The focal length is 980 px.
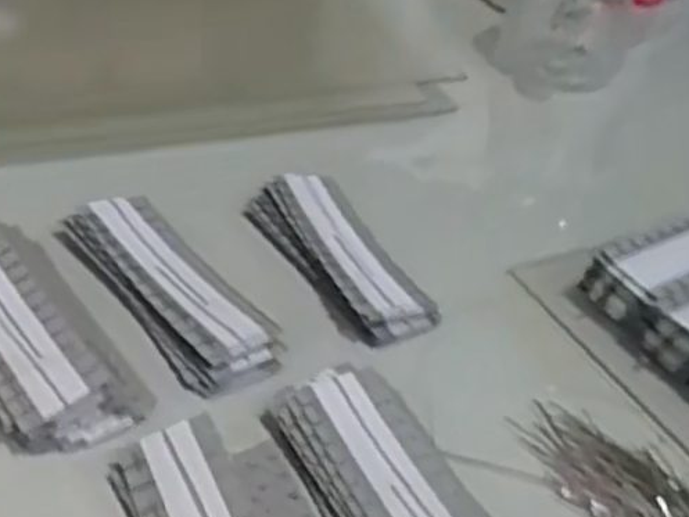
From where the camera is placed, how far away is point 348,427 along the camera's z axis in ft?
1.320

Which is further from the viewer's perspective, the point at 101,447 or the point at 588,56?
the point at 588,56

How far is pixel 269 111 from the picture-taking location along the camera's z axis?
1.962 feet

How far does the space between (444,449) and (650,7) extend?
0.464m

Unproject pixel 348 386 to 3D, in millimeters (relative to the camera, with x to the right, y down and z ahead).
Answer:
(2, 55, 420)

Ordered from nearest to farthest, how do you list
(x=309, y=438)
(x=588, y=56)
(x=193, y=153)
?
(x=309, y=438) < (x=193, y=153) < (x=588, y=56)

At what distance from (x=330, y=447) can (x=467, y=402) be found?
3.02 inches

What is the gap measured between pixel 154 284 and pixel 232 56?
0.552m

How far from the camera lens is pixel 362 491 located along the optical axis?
38.0 cm

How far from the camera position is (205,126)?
58.5 centimetres

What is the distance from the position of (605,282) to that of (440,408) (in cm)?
11.6

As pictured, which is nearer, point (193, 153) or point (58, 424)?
point (58, 424)

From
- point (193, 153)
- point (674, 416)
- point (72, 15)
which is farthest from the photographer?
point (72, 15)

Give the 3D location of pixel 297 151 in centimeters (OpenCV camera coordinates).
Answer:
(-3.0, -6.9, 63.3)

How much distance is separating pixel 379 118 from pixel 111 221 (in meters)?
0.205

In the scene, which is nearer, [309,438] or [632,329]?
[309,438]

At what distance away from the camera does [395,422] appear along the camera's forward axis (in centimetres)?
40.9

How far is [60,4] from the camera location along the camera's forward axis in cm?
81.2

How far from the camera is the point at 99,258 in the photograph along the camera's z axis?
1.584ft

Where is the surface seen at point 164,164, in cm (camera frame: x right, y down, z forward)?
(-10.9, -5.7, 59.4)

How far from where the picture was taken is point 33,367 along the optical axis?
40.4cm

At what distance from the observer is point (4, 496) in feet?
1.389

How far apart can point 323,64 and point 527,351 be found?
59.4 centimetres
